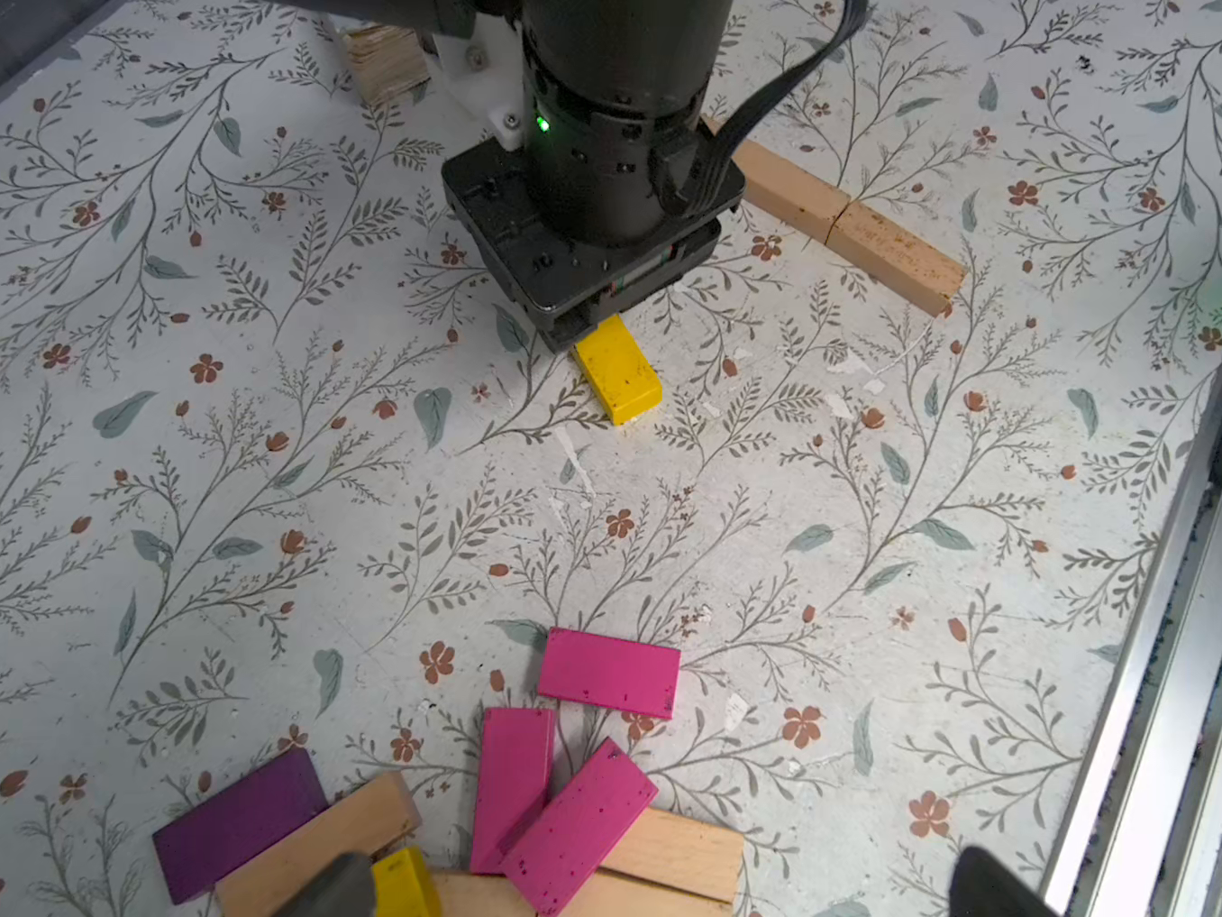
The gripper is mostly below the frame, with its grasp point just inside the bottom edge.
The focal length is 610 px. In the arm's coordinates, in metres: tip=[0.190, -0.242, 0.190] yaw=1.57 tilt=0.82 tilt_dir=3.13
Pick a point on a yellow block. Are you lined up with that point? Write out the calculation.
Yellow block: at (616, 369)
Where the gripper would land if lowered straight down: (655, 815)
Error right in the image ≈ -0.018 m
Error up in the image ≈ 0.195 m
Image right, in the arm's axes = (cos(yaw), sin(yaw)) = (cos(1.57), sin(1.57)) = (0.001, 1.000)
Image up, in the arm's axes = (-sin(yaw), cos(yaw)) = (-1.000, 0.001)
Move = error right × image right + error up × image up = -0.018 × (0.001, 1.000) + 0.195 × (-1.000, 0.001) = (-0.195, -0.018) m
Goal = tip + move = (0.190, -0.242) + (-0.195, -0.018) = (-0.005, -0.260) m
Length of the move = √((-0.195)² + (-0.018)²) = 0.196 m
Lined up (within 0.02 m)? 0.196 ≥ 0.02, so no
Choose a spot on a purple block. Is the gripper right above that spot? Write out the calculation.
Purple block: at (236, 821)
Where the gripper would land if lowered straight down: (655, 815)
Error right in the image ≈ -0.169 m
Error up in the image ≈ -0.001 m
Image right, in the arm's axes = (cos(yaw), sin(yaw)) = (cos(1.57), sin(1.57)) = (0.001, 1.000)
Image up, in the arm's axes = (-sin(yaw), cos(yaw)) = (-1.000, 0.001)
Move = error right × image right + error up × image up = -0.169 × (0.001, 1.000) + (-0.001) × (-1.000, 0.001) = (0.001, -0.169) m
Goal = tip + move = (0.190, -0.242) + (0.001, -0.169) = (0.191, -0.411) m
Length of the move = √(0.001² + (-0.169)²) = 0.169 m
Lined up (within 0.02 m)? 0.169 ≥ 0.02, so no
